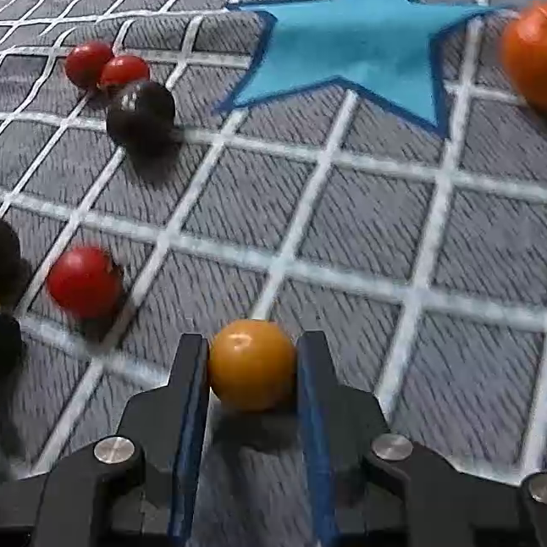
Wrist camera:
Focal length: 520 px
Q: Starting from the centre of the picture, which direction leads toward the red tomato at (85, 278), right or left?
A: Left
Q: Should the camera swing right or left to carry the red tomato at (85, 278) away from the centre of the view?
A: Right
